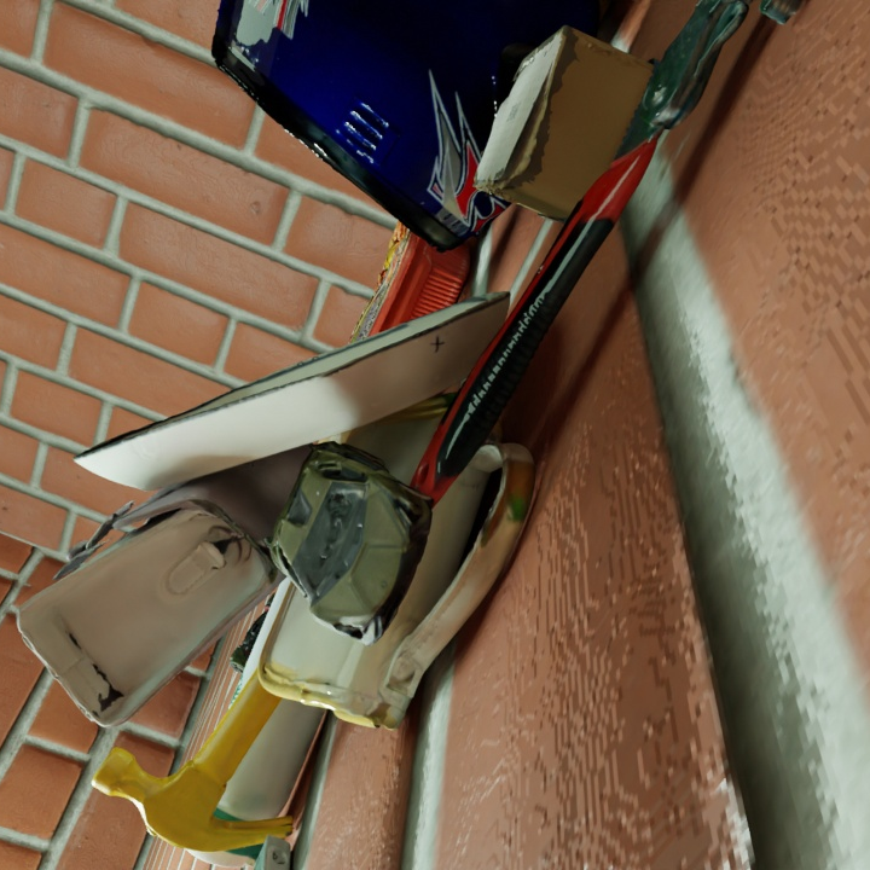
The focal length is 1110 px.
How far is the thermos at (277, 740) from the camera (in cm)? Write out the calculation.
Opposite edges: (290, 583), (211, 865)
Physical size parallel to the image plane ≈ 20.7 cm
Size in pixels = √((290 − 211)² + (865 − 583)²) = 293 px
Depth = focal length × physical size ÷ size in pixels = 1110 × 20.7 ÷ 293 = 78.4 cm
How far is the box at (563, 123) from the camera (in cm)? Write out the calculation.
Opposite edges: (599, 40), (523, 207)
Physical size parallel to the image plane ≈ 10.0 cm
Size in pixels = √((599 − 523)² + (207 − 40)²) = 183 px
Depth = focal length × physical size ÷ size in pixels = 1110 × 10.0 ÷ 183 = 60.7 cm
